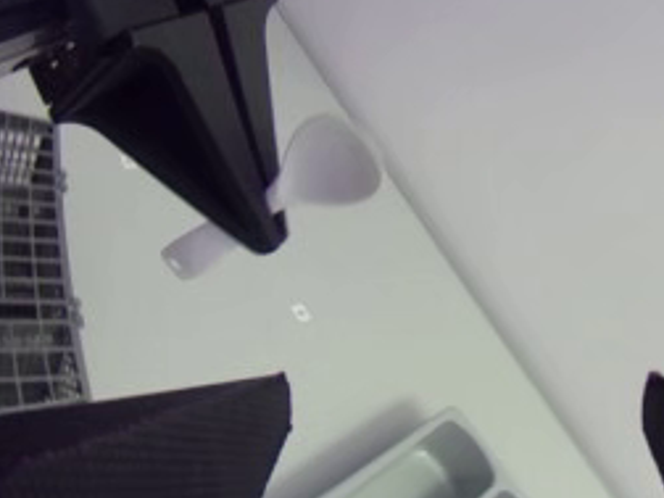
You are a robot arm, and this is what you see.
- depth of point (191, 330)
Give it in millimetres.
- About 513 millimetres
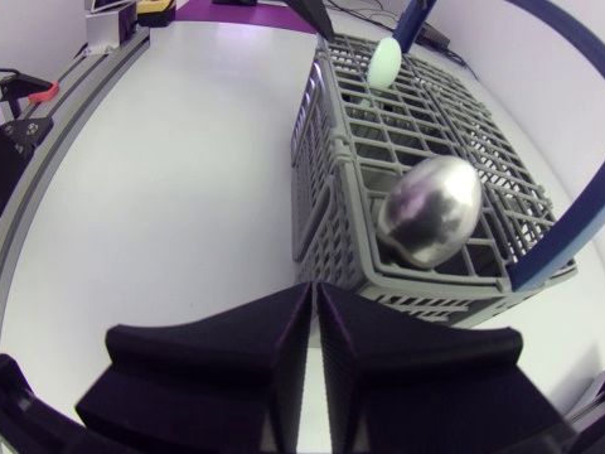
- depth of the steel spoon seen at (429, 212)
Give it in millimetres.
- About 77 millimetres
